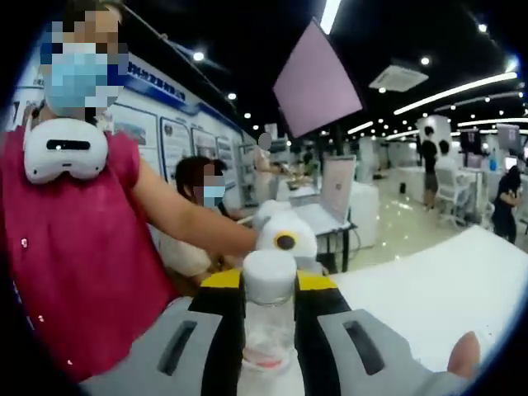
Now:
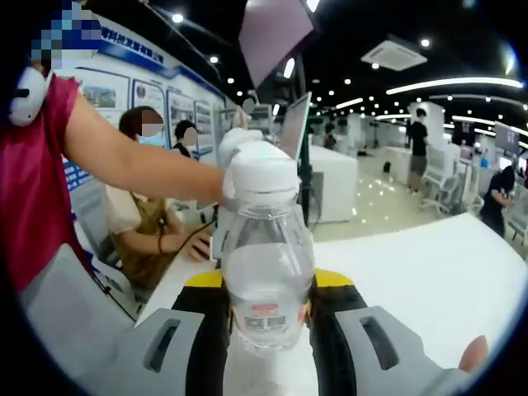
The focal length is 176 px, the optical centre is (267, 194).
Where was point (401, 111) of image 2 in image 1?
[409, 128]
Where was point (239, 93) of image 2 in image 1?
[255, 127]
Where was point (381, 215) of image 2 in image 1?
[401, 235]
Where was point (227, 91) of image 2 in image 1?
[243, 125]
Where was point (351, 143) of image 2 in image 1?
[365, 167]
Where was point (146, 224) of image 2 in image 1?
[211, 267]
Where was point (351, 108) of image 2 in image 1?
[362, 132]
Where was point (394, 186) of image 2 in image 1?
[411, 206]
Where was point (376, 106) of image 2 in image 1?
[386, 126]
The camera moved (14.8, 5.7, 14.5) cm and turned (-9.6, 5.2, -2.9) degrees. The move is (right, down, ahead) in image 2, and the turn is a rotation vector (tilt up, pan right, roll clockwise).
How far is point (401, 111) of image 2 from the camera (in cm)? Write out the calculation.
Match in image 1: (409, 128)
Lens distortion: too large to triangulate
Estimated depth ≈ 331.7 cm
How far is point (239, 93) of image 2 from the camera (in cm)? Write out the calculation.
Match in image 1: (255, 127)
Lens distortion: too large to triangulate
Estimated depth ≈ 445.8 cm
